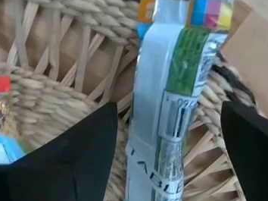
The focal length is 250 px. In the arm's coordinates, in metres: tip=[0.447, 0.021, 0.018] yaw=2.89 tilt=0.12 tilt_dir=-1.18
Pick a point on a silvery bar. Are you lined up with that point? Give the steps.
Silvery bar: at (169, 96)
Where the gripper would land: (169, 110)
Offset right in the image: about -0.001 m
Offset up in the image: about 0.011 m
Image right, in the arm's axes = (cos(yaw), sin(yaw)) = (cos(2.89), sin(2.89)) = (-0.969, 0.249)
Image up, in the arm's axes = (-sin(yaw), cos(yaw)) = (-0.249, -0.969)
Move = offset right * image right + offset up * image up = -0.001 * (-0.969, 0.249) + 0.011 * (-0.249, -0.969) = (-0.002, -0.011) m
Goal = tip + move = (0.447, 0.021) + (-0.002, -0.011) = (0.445, 0.010) m
Length of the move = sqrt((-0.002)^2 + (-0.011)^2) = 0.011 m
Lined up (within 0.02 m)? 0.011 < 0.02, so yes
